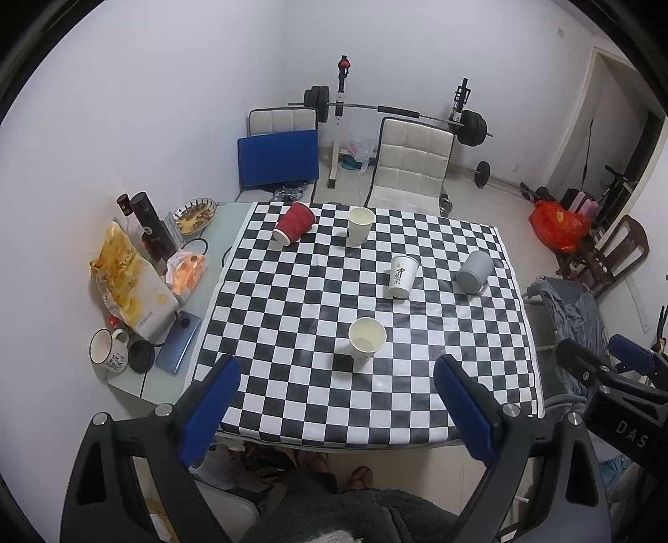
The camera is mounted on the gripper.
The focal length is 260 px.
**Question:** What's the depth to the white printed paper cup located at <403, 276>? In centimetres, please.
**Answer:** 62.1 centimetres

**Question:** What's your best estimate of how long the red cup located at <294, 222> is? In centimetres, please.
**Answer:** 13.7 centimetres

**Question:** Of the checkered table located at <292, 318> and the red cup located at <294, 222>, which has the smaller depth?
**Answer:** the checkered table

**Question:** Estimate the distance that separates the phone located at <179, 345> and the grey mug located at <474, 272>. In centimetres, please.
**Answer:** 78.2 centimetres

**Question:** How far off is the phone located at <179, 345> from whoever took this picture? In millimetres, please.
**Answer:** 542 millimetres

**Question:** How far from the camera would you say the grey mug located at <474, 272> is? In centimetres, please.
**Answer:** 61.8 centimetres

